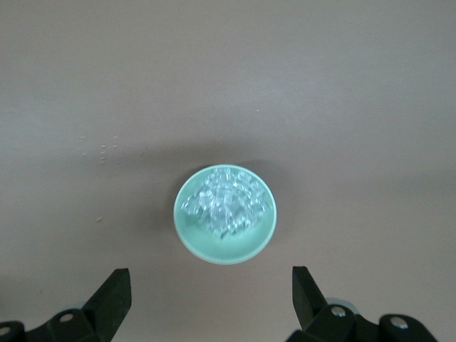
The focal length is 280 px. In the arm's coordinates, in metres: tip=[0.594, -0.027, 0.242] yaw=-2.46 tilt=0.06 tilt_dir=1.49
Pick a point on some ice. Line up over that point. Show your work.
Ice: at (229, 203)
Spot straight below the gripper: (226, 191)
Offset right in the picture ≈ 0.004 m
Offset up in the picture ≈ -0.017 m
Picture right, in the arm's axes = (cos(yaw), sin(yaw)) = (cos(-2.46), sin(-2.46)) = (-0.777, -0.630)
Picture up, in the arm's axes = (-sin(yaw), cos(yaw)) = (0.630, -0.777)
Move = offset right · picture right + offset up · picture up = 0.004 · (-0.777, -0.630) + (-0.017) · (0.630, -0.777) = (-0.014, 0.011) m
Goal = tip + move = (0.594, -0.027) + (-0.014, 0.011) = (0.580, -0.016) m
Distance to move = √((-0.014)² + 0.011²) = 0.018 m
Lined up before moving (within 0.02 m)? 0.018 < 0.02, so yes
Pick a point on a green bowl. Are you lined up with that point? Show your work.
Green bowl: at (236, 249)
Spot straight below the gripper: (226, 191)
Offset right in the picture ≈ 0.013 m
Offset up in the picture ≈ -0.082 m
Picture right, in the arm's axes = (cos(yaw), sin(yaw)) = (cos(-2.46), sin(-2.46)) = (-0.777, -0.630)
Picture up, in the arm's axes = (-sin(yaw), cos(yaw)) = (0.630, -0.777)
Move = offset right · picture right + offset up · picture up = 0.013 · (-0.777, -0.630) + (-0.082) · (0.630, -0.777) = (-0.062, 0.056) m
Goal = tip + move = (0.594, -0.027) + (-0.062, 0.056) = (0.532, 0.029) m
Distance to move = √((-0.062)² + 0.056²) = 0.084 m
Lined up (within 0.02 m)? 0.084 ≥ 0.02, so no
